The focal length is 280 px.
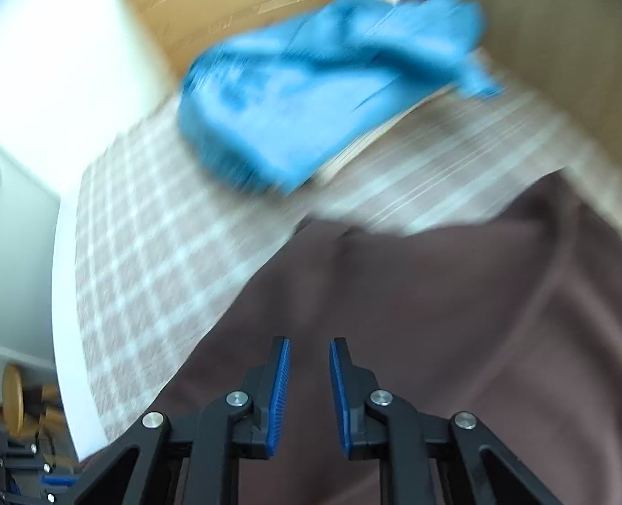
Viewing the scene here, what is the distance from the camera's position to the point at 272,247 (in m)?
0.230

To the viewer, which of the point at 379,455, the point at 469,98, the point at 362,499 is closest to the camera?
the point at 379,455

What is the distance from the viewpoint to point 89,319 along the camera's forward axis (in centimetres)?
24.6

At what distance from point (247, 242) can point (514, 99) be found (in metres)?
0.393

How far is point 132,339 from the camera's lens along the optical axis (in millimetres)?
220

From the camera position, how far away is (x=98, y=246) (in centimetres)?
29.5

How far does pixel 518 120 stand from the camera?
9.74 inches

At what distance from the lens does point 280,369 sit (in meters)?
0.094

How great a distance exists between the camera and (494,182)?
0.709ft

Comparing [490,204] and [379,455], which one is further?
[490,204]

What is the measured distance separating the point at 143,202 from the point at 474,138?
15.49 inches

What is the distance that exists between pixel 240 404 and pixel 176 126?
0.428m

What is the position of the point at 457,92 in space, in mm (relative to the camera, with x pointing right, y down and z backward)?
(188, -209, -282)

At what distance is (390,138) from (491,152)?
0.109 meters

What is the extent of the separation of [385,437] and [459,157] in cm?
25.7

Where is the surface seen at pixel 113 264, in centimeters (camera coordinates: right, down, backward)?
(-23.2, 1.0, -27.1)

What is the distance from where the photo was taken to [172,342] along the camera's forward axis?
0.211 m

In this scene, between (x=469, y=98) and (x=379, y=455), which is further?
(x=469, y=98)

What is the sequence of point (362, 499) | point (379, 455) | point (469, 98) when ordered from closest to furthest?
point (379, 455) → point (362, 499) → point (469, 98)

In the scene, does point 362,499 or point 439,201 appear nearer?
point 362,499

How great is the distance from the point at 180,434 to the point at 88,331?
11.27 inches

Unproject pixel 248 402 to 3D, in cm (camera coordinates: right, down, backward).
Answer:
(-1.8, 4.4, -7.2)

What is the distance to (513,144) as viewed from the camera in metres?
0.232
